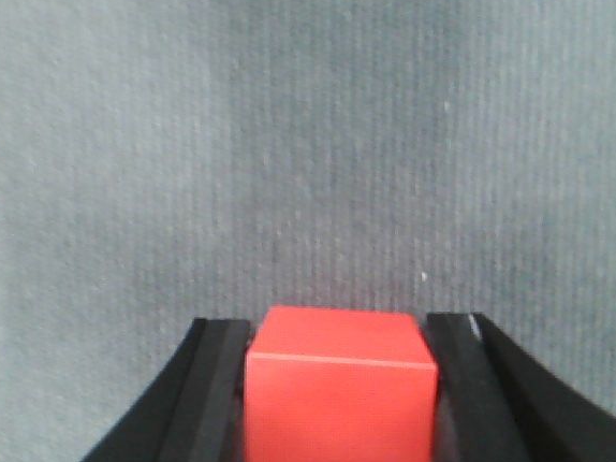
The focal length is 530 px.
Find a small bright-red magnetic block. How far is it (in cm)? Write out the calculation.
Pixel: (339, 394)
Edge pixels: (245, 394), (435, 394)
Apparent size = 435 - 245 = 190 px
Physical size ≈ 3.4 cm
Distance from the camera = focal length · physical size / apparent size = 530 · 3.4 / 190 = 9.5 cm
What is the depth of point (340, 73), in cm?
12.3
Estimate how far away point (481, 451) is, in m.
0.077
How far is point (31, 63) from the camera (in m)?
0.123
